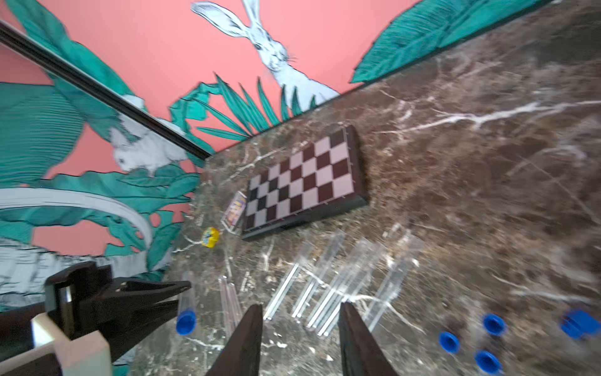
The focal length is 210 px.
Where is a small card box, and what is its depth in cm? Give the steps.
Position in the image: (234, 208)
Edges: (226, 227), (243, 194)
Size in the image = sqrt((243 - 226)^2 + (227 - 194)^2) = 37 px
Actual size: about 9.0 cm
Distance = focal length * actual size / size in the image = 210 * 9.0 / 37 = 51.1 cm
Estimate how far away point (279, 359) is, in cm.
32.5
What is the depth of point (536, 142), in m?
0.234
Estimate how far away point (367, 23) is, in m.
0.378
